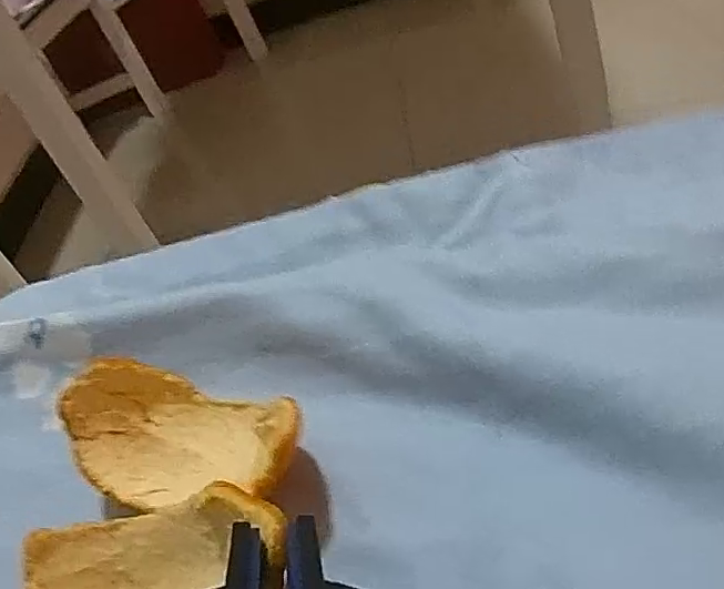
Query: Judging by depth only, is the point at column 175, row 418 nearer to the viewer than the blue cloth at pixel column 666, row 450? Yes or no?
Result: no
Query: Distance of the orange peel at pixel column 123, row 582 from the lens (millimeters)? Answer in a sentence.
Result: Relative to the camera, the orange peel at pixel column 123, row 582 sits at a depth of 125 millimeters.
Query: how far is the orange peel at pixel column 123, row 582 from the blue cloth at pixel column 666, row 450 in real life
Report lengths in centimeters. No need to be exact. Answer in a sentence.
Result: The blue cloth at pixel column 666, row 450 and the orange peel at pixel column 123, row 582 sit about 12 centimeters from each other.
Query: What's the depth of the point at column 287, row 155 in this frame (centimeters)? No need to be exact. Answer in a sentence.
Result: The camera sees the point at column 287, row 155 at a depth of 131 centimeters.
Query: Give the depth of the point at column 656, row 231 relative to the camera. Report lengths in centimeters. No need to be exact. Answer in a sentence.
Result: Measured from the camera, the point at column 656, row 231 is 17 centimeters away.
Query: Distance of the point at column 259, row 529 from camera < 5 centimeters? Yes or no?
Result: no
